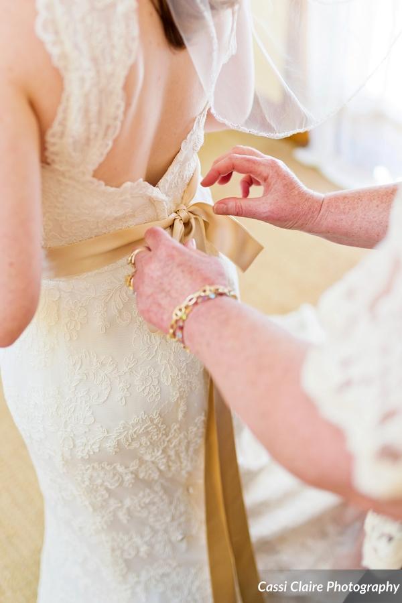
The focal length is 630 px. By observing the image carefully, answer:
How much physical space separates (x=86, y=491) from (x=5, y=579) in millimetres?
641

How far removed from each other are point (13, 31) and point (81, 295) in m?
0.45

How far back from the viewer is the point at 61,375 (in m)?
1.05

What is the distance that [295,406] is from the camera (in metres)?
0.65

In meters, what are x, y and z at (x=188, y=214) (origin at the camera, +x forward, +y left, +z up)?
(1.05, 0.02, 0.15)

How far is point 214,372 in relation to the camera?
0.76 meters

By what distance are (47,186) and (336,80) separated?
0.58 metres

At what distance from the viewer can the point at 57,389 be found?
1.06m

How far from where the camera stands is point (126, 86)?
29.3 inches

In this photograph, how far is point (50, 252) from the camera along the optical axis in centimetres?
96

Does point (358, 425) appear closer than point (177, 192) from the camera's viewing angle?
Yes

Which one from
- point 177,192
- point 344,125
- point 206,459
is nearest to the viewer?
point 177,192

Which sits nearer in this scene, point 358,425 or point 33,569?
point 358,425

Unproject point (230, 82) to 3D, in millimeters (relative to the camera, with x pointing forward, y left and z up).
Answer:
(1004, -46, 347)

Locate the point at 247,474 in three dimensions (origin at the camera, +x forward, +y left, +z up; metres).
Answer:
(1.69, -0.12, -0.46)

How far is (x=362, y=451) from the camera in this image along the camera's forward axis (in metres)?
0.57

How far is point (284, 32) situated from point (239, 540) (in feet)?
3.26

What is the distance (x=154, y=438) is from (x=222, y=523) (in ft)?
1.19

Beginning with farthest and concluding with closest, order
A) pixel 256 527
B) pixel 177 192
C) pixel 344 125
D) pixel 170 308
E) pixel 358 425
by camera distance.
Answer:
pixel 344 125 → pixel 256 527 → pixel 177 192 → pixel 170 308 → pixel 358 425

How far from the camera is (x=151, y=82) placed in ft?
2.61

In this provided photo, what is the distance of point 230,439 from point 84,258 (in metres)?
0.49

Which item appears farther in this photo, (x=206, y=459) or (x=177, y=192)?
(x=206, y=459)

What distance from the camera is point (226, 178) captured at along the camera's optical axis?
121 cm
